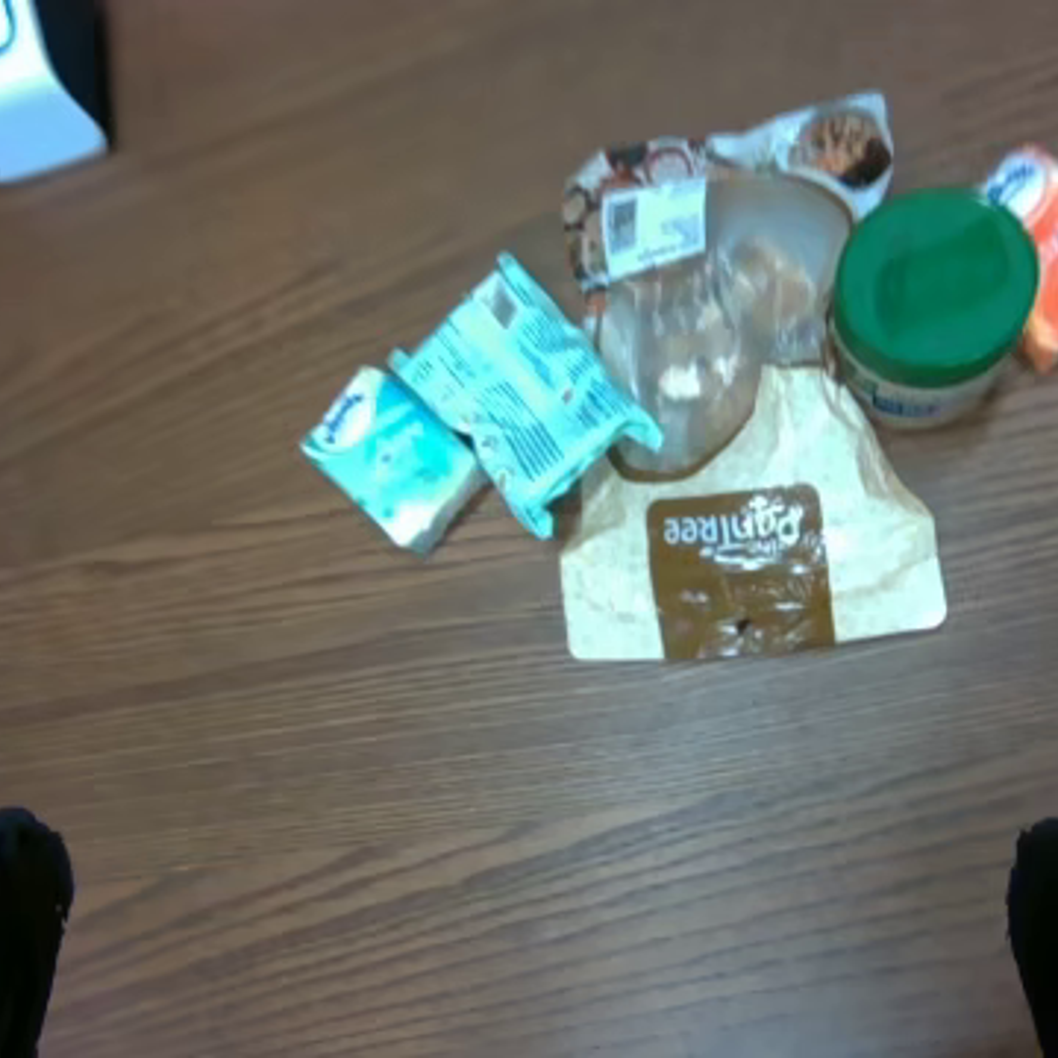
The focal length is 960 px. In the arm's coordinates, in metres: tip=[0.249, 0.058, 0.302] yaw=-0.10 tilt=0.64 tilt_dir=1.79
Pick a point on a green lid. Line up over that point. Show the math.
Green lid: at (938, 265)
Going straight down, the gripper lands at: (731, 739)
Offset right in the picture ≈ 0.078 m
Offset up in the picture ≈ 0.161 m
Picture right, in the arm's axes = (cos(yaw), sin(yaw)) = (cos(-0.10), sin(-0.10)) = (0.995, -0.100)
Picture up, in the arm's axes = (-sin(yaw), cos(yaw)) = (0.100, 0.995)
Move = offset right × picture right + offset up × picture up = 0.078 × (0.995, -0.100) + 0.161 × (0.100, 0.995) = (0.094, 0.152) m
Target = tip + move = (0.249, 0.058) + (0.094, 0.152) = (0.343, 0.210) m
Length of the move = √(0.094² + 0.152²) = 0.179 m
Lined up before the move (within 0.02 m)? 0.179 ≥ 0.02, so no
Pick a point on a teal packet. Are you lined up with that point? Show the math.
Teal packet: at (509, 377)
Going straight down, the gripper lands at: (731, 739)
Offset right in the picture ≈ -0.091 m
Offset up in the picture ≈ 0.155 m
Picture right, in the arm's axes = (cos(yaw), sin(yaw)) = (cos(-0.10), sin(-0.10)) = (0.995, -0.100)
Picture up, in the arm's axes = (-sin(yaw), cos(yaw)) = (0.100, 0.995)
Move = offset right × picture right + offset up × picture up = -0.091 × (0.995, -0.100) + 0.155 × (0.100, 0.995) = (-0.075, 0.163) m
Target = tip + move = (0.249, 0.058) + (-0.075, 0.163) = (0.174, 0.221) m
Length of the move = √((-0.075)² + 0.163²) = 0.179 m
Lined up (within 0.02 m)? 0.179 ≥ 0.02, so no
